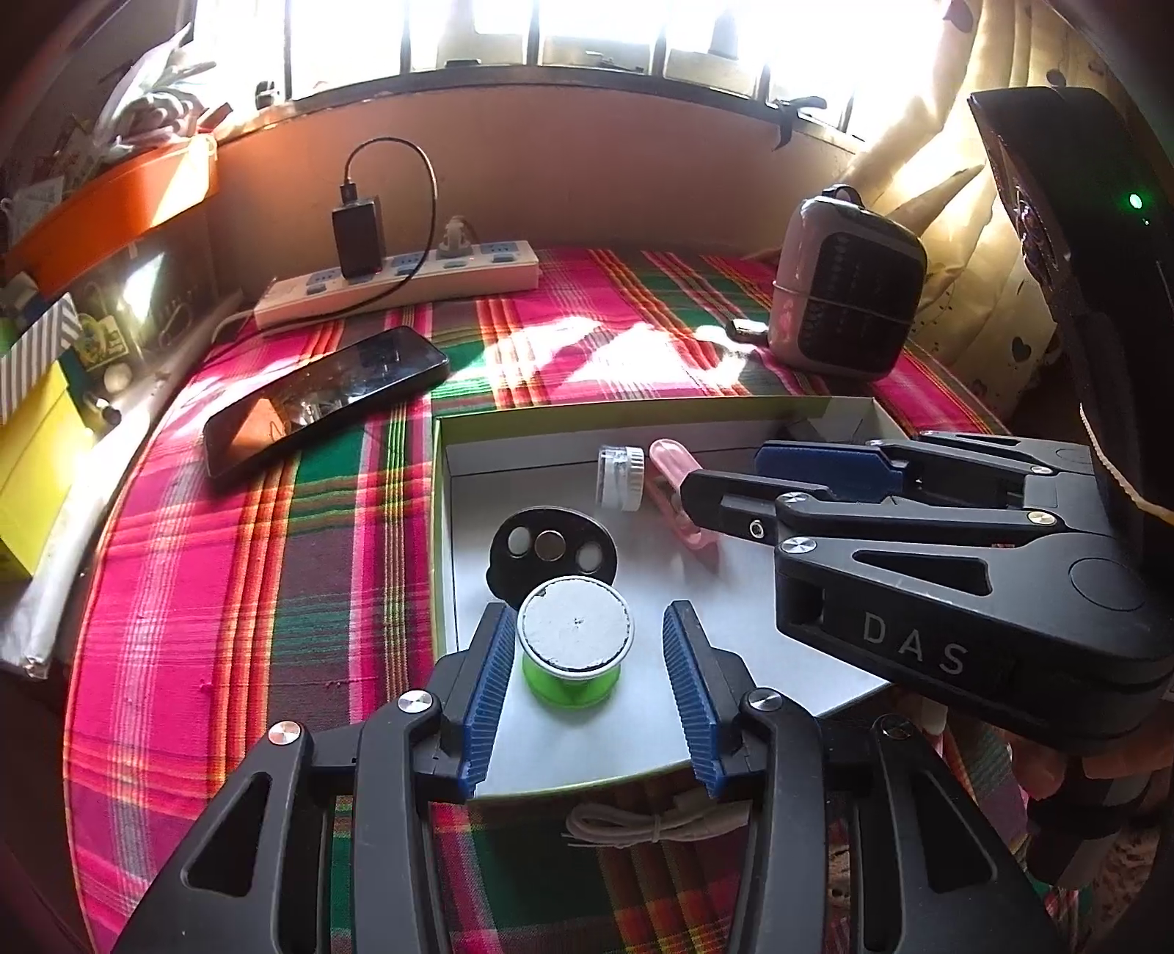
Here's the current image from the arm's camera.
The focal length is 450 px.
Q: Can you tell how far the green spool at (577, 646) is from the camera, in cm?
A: Maybe 12.3 centimeters.
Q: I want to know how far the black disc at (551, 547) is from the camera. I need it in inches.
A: Approximately 6.0 inches.
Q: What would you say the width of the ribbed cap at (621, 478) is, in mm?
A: Best guess: 19 millimeters.
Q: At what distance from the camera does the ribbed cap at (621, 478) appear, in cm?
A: The camera is 18.2 centimeters from the ribbed cap at (621, 478).
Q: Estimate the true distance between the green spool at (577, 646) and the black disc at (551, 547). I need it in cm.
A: Estimated: 4.0 centimeters.
